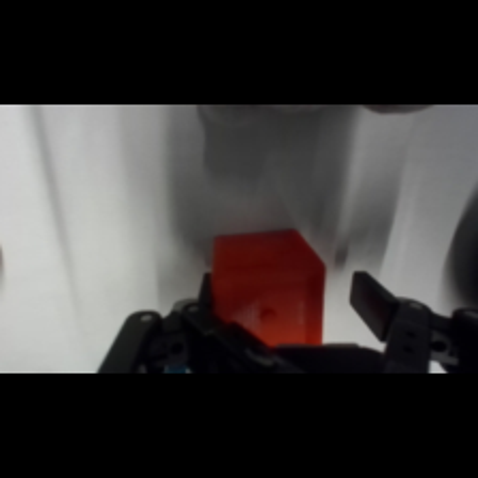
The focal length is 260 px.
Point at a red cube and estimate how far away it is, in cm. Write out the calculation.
Pixel: (267, 289)
Edge pixels: (212, 288), (323, 288)
Span in the image = 323 - 212 = 111 px
Physical span ~ 5.2 cm
Distance = focal length * physical span / span in the image = 260 * 5.2 / 111 = 12.2 cm
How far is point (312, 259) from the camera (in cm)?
12.6
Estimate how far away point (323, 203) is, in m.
0.159
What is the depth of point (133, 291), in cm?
17.8
